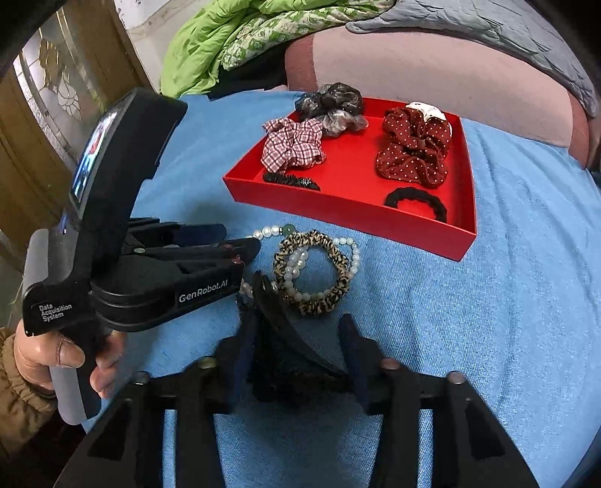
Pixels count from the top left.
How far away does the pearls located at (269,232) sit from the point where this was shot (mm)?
205 mm
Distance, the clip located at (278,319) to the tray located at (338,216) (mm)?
101 mm
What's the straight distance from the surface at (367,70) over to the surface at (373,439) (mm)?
559 mm
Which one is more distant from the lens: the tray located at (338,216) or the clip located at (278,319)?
the tray
